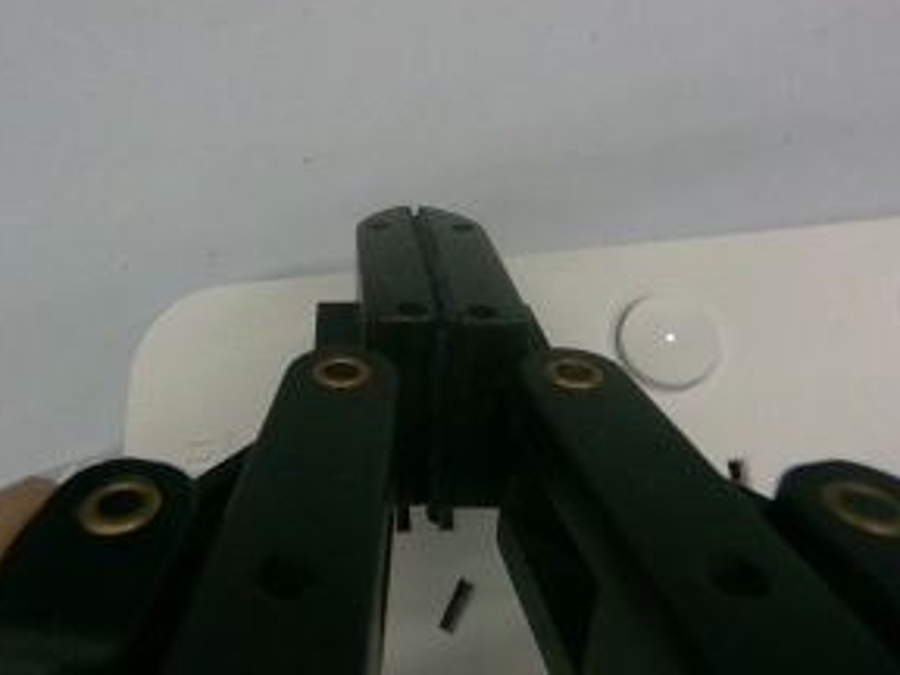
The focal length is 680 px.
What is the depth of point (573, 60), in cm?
16.8
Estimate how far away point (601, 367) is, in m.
0.080
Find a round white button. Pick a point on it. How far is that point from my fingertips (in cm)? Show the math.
Where the fingertips would meet: pixel (426, 312), depth ≈ 11.2 cm
Round white button: pixel (670, 339), depth ≈ 10.9 cm
Forward = object depth − fingertip depth = 10.9 − 11.2 = -0.3 cm
Right of the fingertips ≈ 3.9 cm
Down from the fingertips ≈ 0.4 cm
Total distance = √(forward² + right² + down²) = √((-0.3)² + 3.9² + 0.4²) = 3.9 cm
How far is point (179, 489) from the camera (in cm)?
6.3
